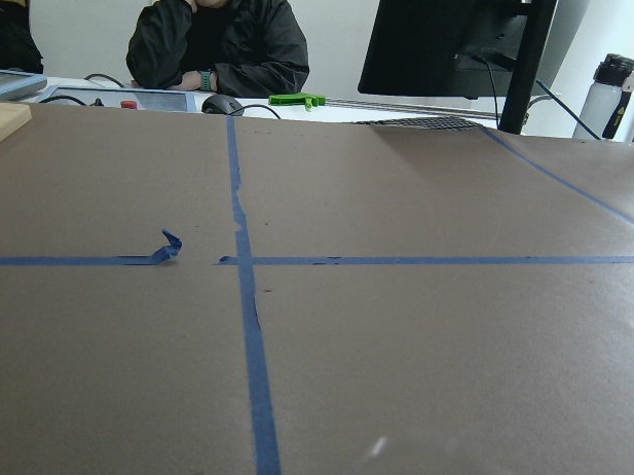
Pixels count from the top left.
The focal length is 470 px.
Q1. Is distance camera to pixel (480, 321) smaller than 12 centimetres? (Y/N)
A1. N.

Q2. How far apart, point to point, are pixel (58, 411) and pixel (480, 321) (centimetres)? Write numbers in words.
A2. Twenty-four centimetres.

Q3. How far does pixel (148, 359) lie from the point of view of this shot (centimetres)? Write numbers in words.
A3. Twenty-four centimetres.

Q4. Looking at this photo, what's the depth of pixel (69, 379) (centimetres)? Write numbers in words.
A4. Twenty-two centimetres.

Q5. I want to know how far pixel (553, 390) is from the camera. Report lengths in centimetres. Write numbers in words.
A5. Twenty-six centimetres.

